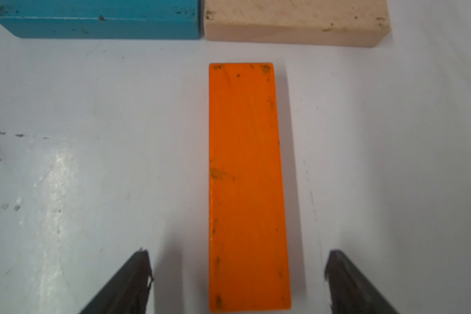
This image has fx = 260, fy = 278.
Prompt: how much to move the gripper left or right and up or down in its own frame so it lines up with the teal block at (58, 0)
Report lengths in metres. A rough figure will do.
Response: left 0.08 metres, up 0.08 metres

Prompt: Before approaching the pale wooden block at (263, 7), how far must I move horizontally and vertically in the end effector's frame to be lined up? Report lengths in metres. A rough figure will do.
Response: right 0.01 metres, up 0.08 metres

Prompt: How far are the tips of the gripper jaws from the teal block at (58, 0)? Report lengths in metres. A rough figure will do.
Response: 0.13 metres

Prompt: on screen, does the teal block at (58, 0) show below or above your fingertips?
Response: above

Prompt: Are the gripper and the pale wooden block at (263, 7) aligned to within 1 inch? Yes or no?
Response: no

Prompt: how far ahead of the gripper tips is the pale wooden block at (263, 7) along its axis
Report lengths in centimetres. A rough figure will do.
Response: 7 centimetres

